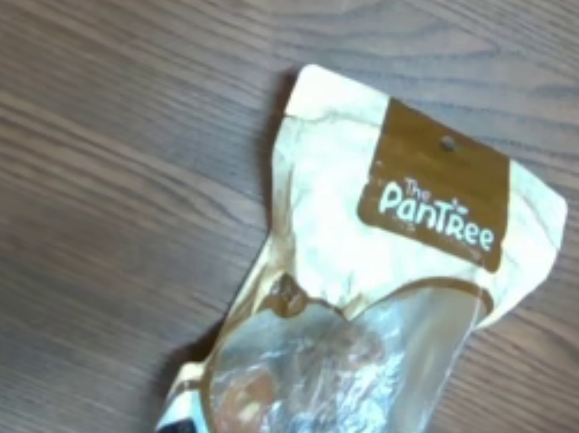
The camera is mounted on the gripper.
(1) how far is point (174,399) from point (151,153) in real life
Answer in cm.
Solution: Roughly 11.6 cm.
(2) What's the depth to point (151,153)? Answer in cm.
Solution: Roughly 36.3 cm.
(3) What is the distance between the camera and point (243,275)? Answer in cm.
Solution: Roughly 37.4 cm.
